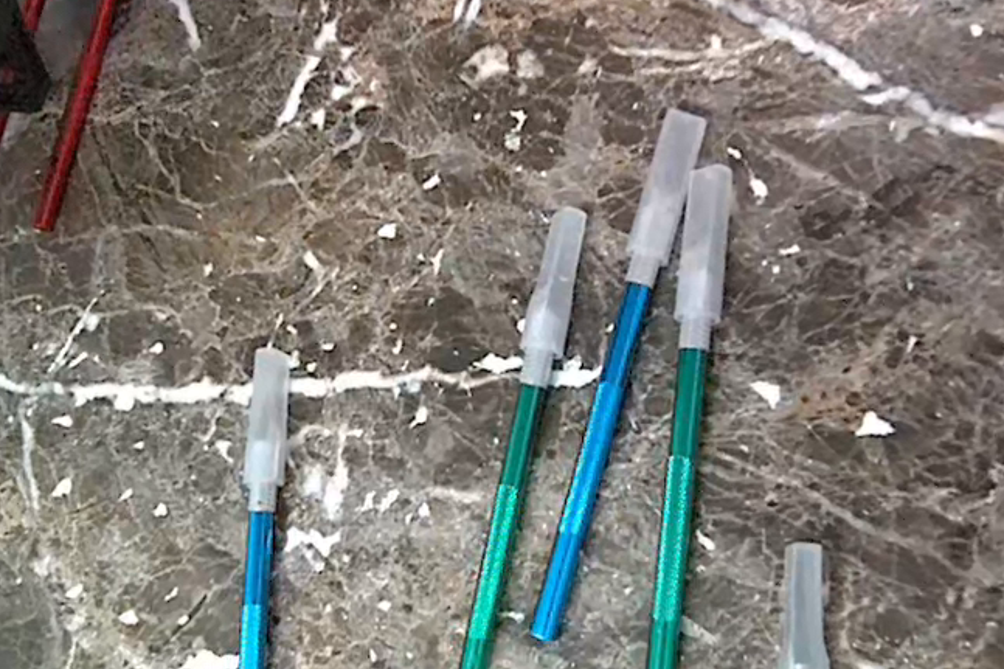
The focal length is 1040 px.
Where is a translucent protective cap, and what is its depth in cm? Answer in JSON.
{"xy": [678, 145], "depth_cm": 29.4}
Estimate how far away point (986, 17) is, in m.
0.276
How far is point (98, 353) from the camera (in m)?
0.374
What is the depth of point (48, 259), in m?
0.394
